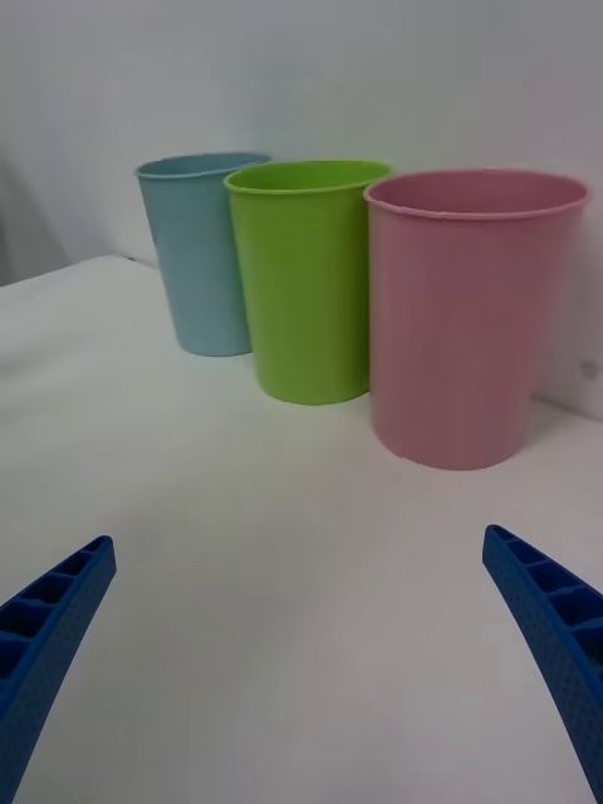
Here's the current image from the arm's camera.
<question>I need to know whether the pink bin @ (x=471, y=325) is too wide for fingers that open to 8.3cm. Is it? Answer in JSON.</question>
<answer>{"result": true}</answer>
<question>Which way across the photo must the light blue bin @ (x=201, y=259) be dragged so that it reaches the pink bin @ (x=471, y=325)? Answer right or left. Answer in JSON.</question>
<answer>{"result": "right"}</answer>
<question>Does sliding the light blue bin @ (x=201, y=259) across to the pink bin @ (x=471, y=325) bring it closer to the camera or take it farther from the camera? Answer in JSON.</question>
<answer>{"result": "closer"}</answer>
